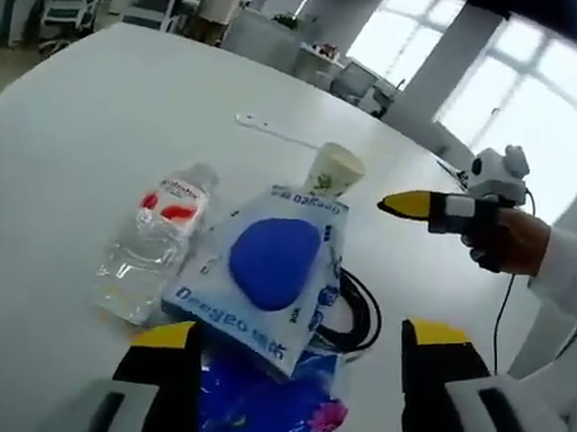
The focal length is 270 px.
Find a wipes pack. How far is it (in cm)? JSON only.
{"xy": [258, 280], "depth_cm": 21.4}
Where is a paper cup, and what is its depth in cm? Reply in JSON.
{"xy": [337, 168], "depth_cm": 34.6}
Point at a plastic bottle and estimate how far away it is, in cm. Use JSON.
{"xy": [148, 250], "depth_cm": 15.5}
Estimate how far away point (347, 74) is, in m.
2.962
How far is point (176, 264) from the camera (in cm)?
17.6
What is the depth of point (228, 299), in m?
0.190
